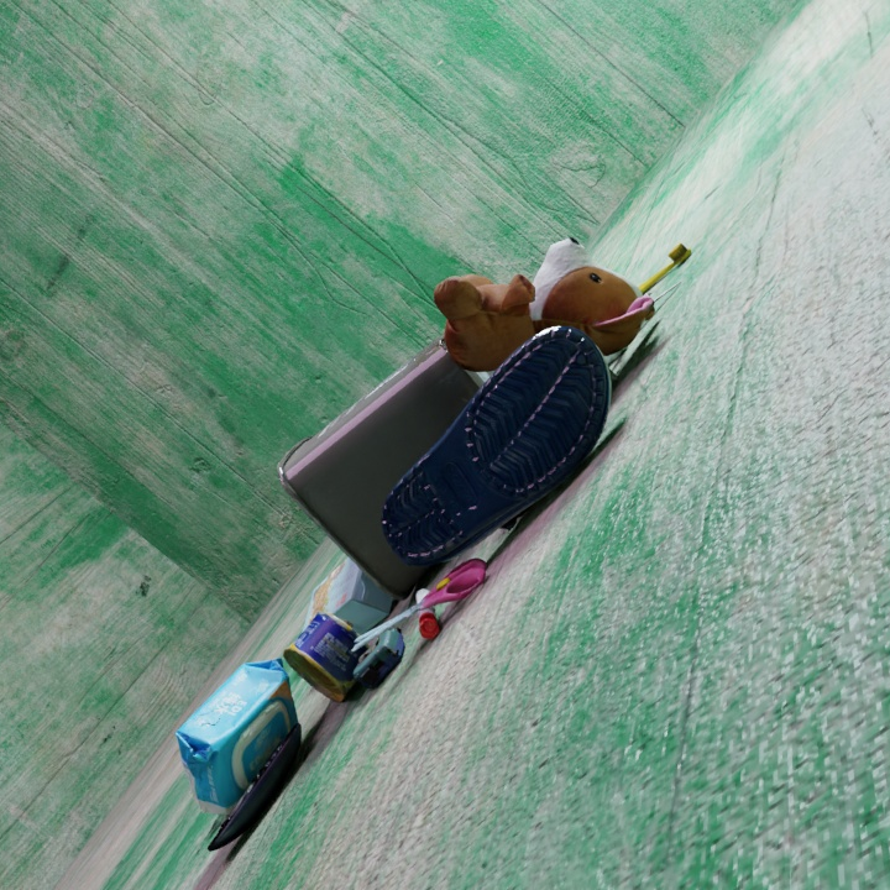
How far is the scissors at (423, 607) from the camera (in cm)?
92.9
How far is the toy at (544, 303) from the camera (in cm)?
106.7
